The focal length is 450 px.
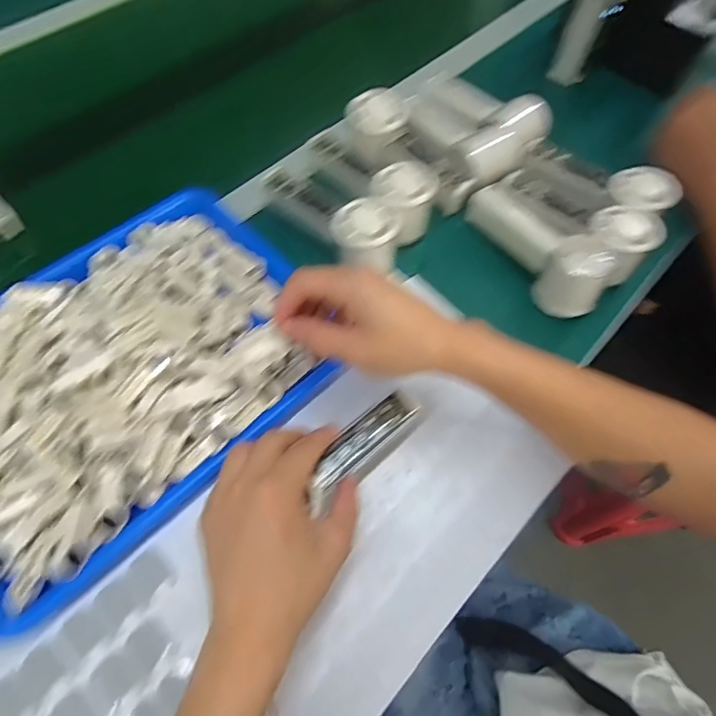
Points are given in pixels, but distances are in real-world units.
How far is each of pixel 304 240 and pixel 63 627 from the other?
0.361 metres

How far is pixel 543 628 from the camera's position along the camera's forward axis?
1.423ft

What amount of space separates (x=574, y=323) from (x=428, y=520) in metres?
0.247

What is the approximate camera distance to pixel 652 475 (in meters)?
0.296

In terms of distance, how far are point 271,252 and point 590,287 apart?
29.7 cm

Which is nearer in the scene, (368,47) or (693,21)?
(693,21)

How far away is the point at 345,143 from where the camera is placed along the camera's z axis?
47.9cm

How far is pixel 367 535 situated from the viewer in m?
0.348

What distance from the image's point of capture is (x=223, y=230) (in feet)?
1.490

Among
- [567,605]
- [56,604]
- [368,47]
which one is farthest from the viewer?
[368,47]

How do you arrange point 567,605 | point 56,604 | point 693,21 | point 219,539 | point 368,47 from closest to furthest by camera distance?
point 219,539, point 56,604, point 567,605, point 693,21, point 368,47

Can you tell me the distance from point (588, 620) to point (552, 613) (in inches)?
1.33

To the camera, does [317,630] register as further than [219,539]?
Yes

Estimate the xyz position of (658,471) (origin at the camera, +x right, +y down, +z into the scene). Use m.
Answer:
(0.194, 0.074, 0.294)

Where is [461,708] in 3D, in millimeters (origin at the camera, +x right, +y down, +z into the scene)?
(91, 307, 399)

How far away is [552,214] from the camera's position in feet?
1.466

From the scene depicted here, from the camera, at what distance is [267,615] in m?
0.249

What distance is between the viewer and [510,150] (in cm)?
47.7

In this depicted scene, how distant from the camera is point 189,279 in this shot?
16.59 inches

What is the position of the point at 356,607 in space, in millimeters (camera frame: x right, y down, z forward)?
(-1, 178, 325)

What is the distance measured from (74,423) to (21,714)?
0.187m

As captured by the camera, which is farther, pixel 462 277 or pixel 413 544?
pixel 462 277

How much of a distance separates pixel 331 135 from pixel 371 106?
1.95 inches
